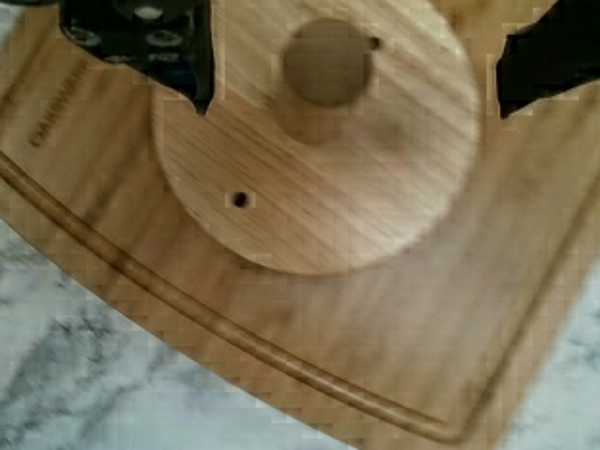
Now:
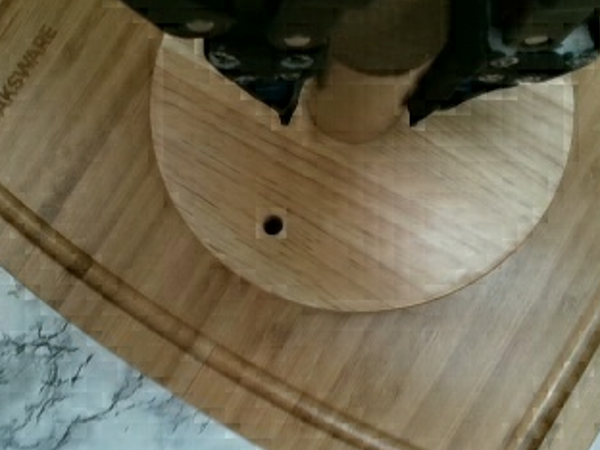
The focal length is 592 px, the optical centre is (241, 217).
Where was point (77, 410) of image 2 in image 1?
[119, 382]
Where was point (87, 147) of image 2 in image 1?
[123, 163]
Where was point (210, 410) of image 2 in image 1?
[233, 380]
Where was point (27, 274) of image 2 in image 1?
[76, 268]
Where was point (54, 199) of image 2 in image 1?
[97, 207]
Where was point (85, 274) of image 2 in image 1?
[125, 269]
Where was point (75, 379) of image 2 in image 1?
[117, 356]
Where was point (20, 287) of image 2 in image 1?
[66, 280]
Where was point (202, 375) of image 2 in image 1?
[225, 350]
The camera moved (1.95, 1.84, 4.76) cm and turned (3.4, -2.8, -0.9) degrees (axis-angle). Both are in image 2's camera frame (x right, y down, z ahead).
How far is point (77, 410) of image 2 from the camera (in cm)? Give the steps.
In image 1: (119, 382)
Lens distortion: small
Without the rotation = (119, 382) rotated by (-3.4, 2.8, 0.9) degrees = (144, 417)
Parallax in x = 144 - 77 = 67 px
Pixels from centre = 144 - 241 = -97 px
Depth = (focal length * move right - pixels from centre * move ahead) / parallax = (592 * 1.95 - (-97) * 4.76) / 67 = (1154.4 - (-461.72)) / 67 = 1616.12 / 67 = 24.1 cm
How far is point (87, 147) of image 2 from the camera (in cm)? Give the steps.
In image 1: (123, 163)
Lens distortion: small
Without the rotation = (123, 163) rotated by (-3.4, 2.8, 0.9) degrees = (154, 197)
Parallax in x = 154 - 87 = 67 px
Pixels from centre = 154 - 241 = -87 px
Depth = (focal length * move right - pixels from centre * move ahead) / parallax = (592 * 1.95 - (-87) * 4.76) / 67 = (1154.4 - (-414.12)) / 67 = 1568.52 / 67 = 23.4 cm
